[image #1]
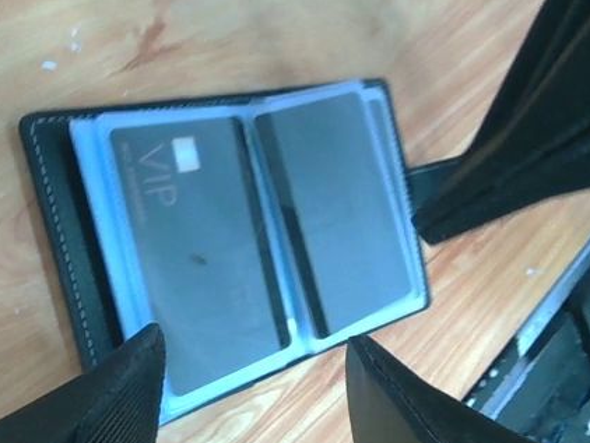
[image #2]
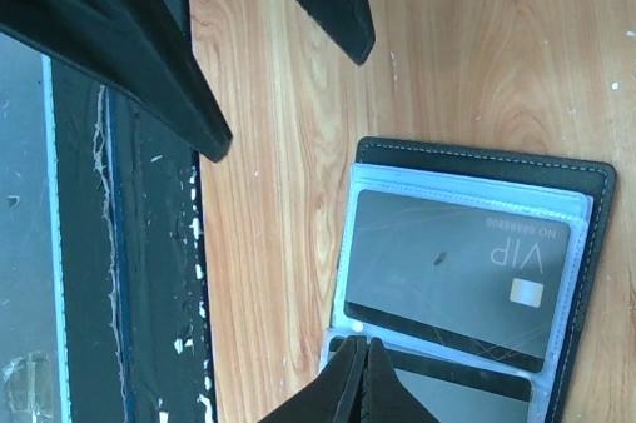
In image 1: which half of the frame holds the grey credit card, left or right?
left
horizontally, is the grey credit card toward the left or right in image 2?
right
